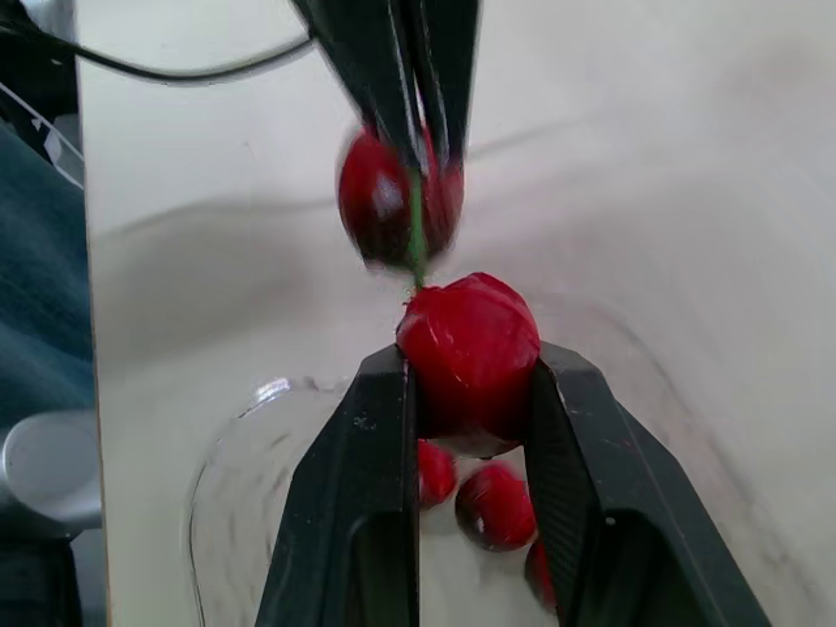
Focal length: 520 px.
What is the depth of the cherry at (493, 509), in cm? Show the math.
Physical size ≈ 3.0 cm
Edge pixels: (482, 468), (505, 551)
Size in pixels = sqrt((505 - 482)^2 + (551 - 468)^2) = 86 px
Distance from the camera = focal length * physical size / size in pixels = 520 * 3.0 / 86 = 18.1 cm
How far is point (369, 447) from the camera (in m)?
0.07
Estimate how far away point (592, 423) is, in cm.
6.6
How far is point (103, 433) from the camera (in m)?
0.24
